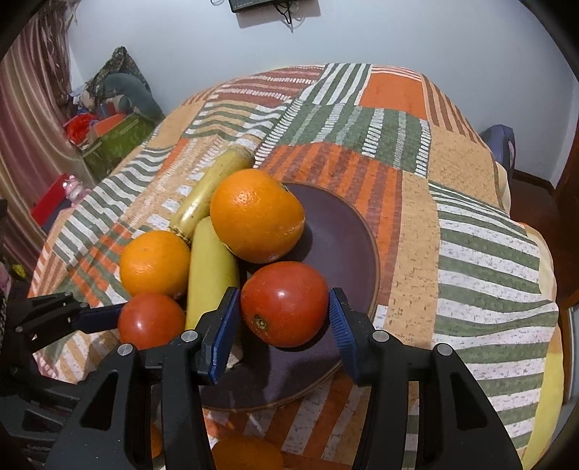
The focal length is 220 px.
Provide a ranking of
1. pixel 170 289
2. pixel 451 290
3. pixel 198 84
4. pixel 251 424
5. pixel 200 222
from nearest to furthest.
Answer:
pixel 251 424 → pixel 451 290 → pixel 170 289 → pixel 200 222 → pixel 198 84

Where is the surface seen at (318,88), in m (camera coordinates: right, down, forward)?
(0.064, -0.275, 0.335)

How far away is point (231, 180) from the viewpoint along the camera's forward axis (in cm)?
14.2

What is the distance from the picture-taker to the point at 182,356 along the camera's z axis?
64mm

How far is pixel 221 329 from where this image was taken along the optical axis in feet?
0.275

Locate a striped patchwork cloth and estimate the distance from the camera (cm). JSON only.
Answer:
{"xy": [409, 202], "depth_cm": 17.6}

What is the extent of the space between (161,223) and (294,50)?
1.118m

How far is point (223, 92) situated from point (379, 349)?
1.584ft

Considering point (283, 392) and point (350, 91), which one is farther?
point (350, 91)

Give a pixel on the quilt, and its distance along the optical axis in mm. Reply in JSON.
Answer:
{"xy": [470, 235], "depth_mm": 136}

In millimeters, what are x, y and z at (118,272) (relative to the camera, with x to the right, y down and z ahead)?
(-182, 36, 197)

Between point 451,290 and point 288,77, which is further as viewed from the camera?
point 288,77

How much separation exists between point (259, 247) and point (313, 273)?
0.131 feet

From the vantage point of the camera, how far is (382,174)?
225 mm

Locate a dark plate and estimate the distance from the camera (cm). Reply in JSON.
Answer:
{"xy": [347, 231], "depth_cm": 15.1}

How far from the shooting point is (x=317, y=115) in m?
0.298

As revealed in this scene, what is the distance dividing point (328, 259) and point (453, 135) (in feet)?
0.966

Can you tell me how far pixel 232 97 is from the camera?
35.8 centimetres

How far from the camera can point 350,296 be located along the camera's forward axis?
0.122 metres

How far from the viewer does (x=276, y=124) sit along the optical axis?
0.969ft
